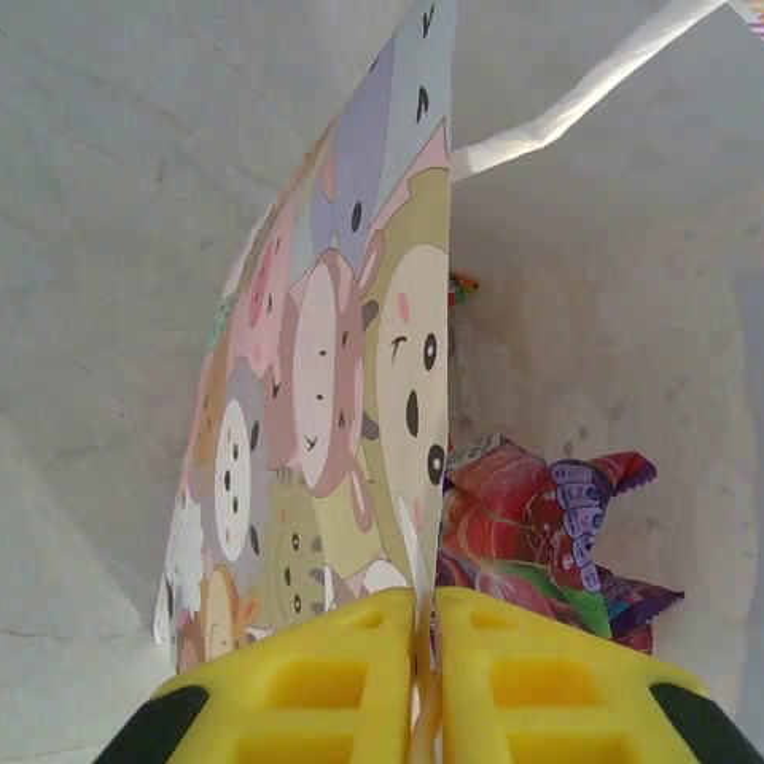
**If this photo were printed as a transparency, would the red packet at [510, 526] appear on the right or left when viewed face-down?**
left

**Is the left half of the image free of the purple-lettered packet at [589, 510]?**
yes

